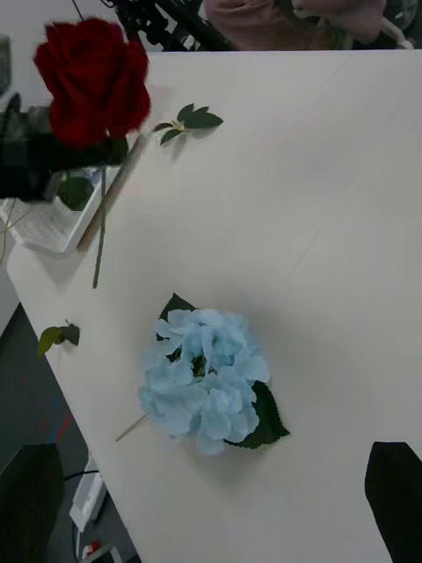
Q: For my depth test, please say which of the surface at (327, 547) and the surface at (270, 384) is the farther object.
A: The surface at (270, 384).
Q: For my depth test, please say which of the surface at (254, 75) and the surface at (209, 369) is the farther object.
A: The surface at (254, 75).
Q: For my depth test, please say which of the surface at (262, 447) and the surface at (382, 395) is the farther object.
A: The surface at (262, 447).
Q: The surface at (194, 424) — depth?
A: Approx. 365 mm.
Q: Please compute the straight-line distance between the surface at (327, 547) and the surface at (254, 75).
A: Approx. 667 mm.
